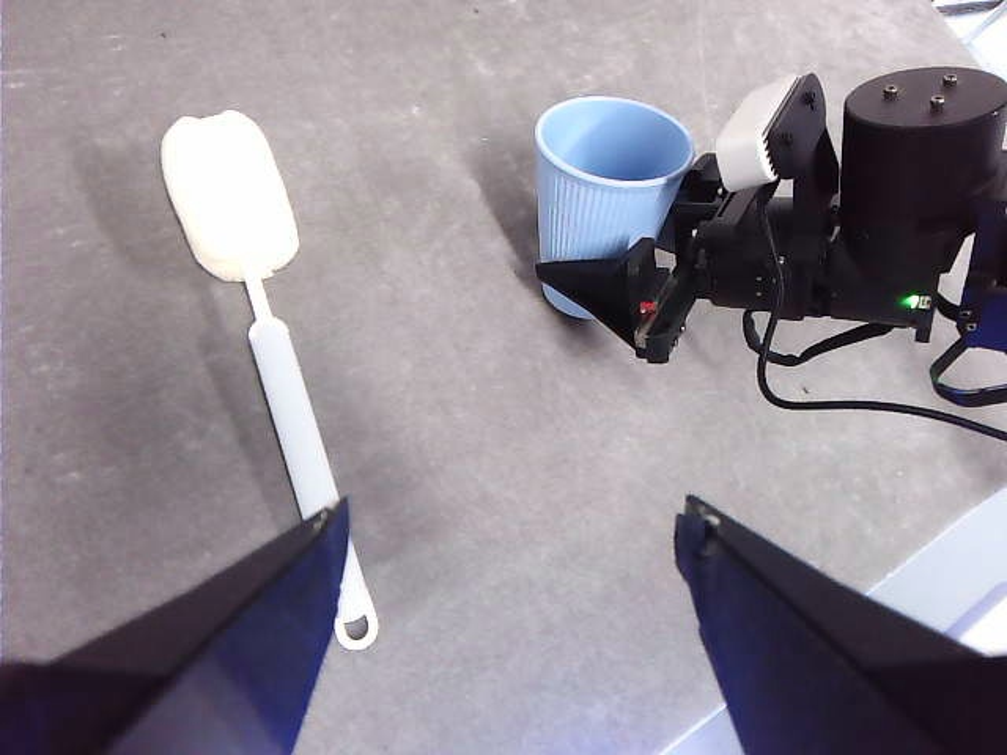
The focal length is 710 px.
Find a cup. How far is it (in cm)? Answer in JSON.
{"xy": [614, 153], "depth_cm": 41.9}
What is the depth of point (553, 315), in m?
0.450
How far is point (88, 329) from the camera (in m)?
0.349
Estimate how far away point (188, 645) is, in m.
0.081
